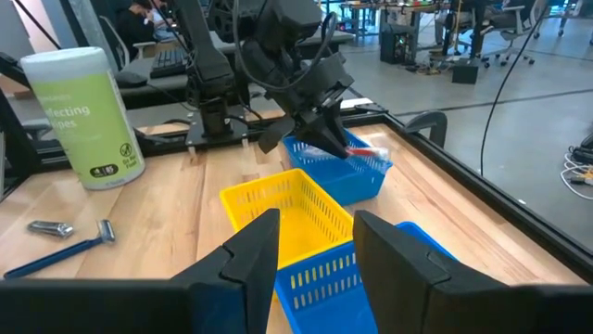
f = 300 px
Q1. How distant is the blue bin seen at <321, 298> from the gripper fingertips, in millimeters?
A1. 211 mm

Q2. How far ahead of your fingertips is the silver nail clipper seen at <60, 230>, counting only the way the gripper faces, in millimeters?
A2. 246 mm

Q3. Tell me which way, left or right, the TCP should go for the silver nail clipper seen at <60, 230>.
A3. left

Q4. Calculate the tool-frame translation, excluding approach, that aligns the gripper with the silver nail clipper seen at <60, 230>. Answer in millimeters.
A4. 322 mm to the left, 162 mm down

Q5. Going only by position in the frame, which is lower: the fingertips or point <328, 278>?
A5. point <328, 278>

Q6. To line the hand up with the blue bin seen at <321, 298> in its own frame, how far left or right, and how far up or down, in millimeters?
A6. 16 mm to the right, 164 mm down

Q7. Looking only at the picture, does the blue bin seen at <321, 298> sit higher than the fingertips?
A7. no

